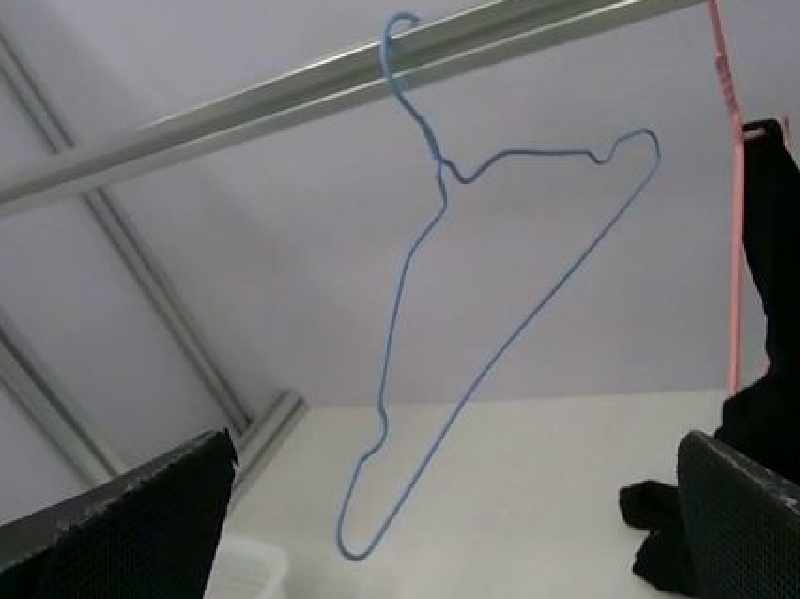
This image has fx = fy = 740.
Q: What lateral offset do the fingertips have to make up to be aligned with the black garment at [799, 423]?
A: 21.5 cm to the right
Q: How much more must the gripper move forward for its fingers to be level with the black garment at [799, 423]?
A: 17.8 cm
